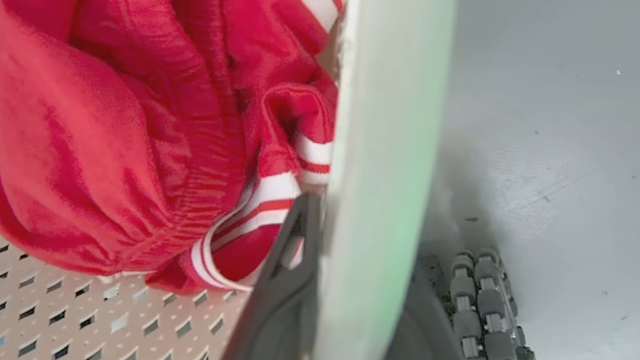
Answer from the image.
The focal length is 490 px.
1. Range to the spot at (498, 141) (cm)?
44.8
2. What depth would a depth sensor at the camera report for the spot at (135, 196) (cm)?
15.0
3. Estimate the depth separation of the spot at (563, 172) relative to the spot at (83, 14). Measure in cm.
28.7
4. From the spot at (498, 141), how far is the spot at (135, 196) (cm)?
37.3
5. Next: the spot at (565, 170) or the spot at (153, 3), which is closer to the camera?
spot at (153, 3)
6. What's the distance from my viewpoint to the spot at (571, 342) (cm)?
52.1
